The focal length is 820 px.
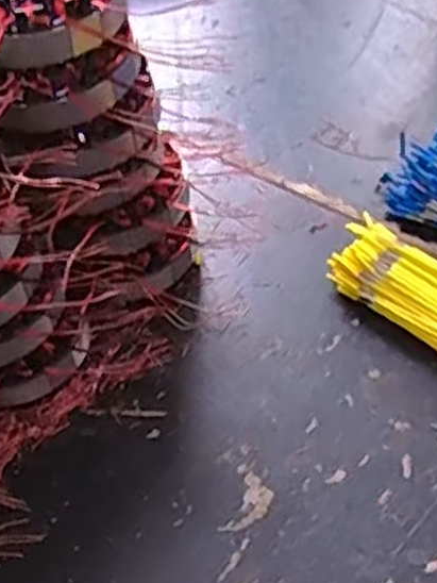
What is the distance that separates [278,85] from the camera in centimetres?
64.7

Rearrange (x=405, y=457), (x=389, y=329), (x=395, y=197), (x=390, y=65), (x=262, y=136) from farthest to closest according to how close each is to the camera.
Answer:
1. (x=390, y=65)
2. (x=262, y=136)
3. (x=395, y=197)
4. (x=389, y=329)
5. (x=405, y=457)

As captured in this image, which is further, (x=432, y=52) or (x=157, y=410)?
(x=432, y=52)

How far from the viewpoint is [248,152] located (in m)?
0.581

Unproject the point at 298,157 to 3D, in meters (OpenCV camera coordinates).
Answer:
(0.053, -0.090, 0.575)

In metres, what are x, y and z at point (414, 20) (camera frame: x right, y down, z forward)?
(0.157, -0.218, 0.705)

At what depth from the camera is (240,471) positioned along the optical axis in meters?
0.408

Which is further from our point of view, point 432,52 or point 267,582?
point 432,52

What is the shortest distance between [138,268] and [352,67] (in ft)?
0.946

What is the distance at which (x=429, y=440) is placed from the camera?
416 mm

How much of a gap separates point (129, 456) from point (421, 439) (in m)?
0.147

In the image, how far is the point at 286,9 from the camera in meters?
0.725

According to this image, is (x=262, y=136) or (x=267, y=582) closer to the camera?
(x=267, y=582)

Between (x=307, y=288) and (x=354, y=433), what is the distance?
10.6 centimetres

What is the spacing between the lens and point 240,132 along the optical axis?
59.9 centimetres

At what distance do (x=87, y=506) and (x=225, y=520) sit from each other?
6.9 cm

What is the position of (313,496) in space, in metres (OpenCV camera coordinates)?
(0.046, 0.099, 0.397)

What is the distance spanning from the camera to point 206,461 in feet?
1.360

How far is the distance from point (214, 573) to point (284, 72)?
41.9 cm

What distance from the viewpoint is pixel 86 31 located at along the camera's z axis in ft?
1.184

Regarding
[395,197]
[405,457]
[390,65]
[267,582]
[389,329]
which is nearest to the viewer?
[267,582]

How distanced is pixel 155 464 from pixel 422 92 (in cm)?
36.6

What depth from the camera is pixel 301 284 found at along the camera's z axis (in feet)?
1.633
